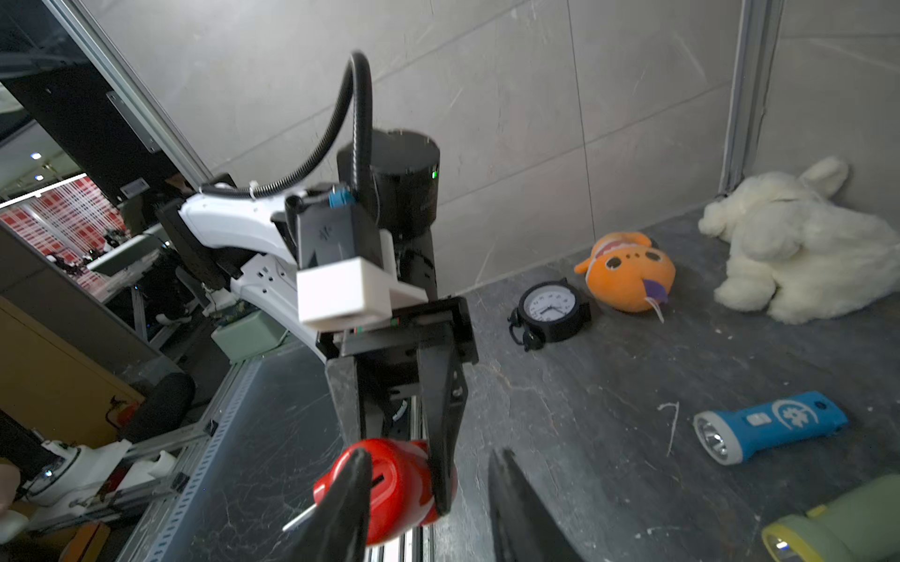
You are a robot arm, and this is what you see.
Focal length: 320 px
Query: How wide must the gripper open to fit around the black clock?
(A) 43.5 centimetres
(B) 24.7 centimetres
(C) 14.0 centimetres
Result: C
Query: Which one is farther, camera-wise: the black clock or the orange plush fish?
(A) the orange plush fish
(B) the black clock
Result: B
